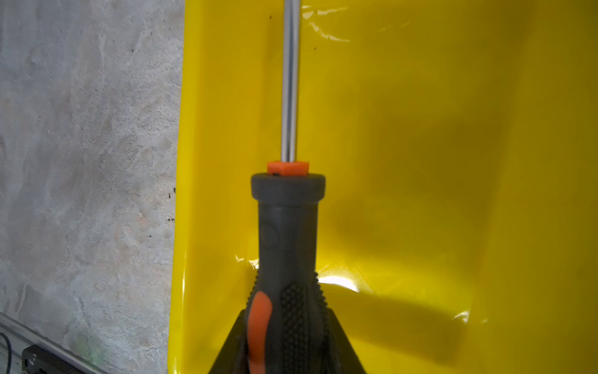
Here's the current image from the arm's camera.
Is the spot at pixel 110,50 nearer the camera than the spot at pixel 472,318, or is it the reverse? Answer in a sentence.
The spot at pixel 110,50 and the spot at pixel 472,318 differ in depth, and the closer of them is the spot at pixel 472,318.

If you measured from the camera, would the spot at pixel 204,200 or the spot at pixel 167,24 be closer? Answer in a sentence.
Looking at the spot at pixel 204,200 and the spot at pixel 167,24, the camera sits closer to the spot at pixel 204,200.

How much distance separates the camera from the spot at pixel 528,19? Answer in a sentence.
The distance between the lens and the spot at pixel 528,19 is 11.5 cm.

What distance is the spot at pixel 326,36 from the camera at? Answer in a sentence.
The range from the camera to the spot at pixel 326,36 is 14.5 cm.

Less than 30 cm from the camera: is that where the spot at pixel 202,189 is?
Yes.

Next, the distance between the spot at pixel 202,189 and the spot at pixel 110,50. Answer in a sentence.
The real-world distance between the spot at pixel 202,189 and the spot at pixel 110,50 is approximately 21.3 cm.

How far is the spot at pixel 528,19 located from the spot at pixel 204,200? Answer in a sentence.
The straight-line distance between the spot at pixel 528,19 and the spot at pixel 204,200 is 20.1 cm.

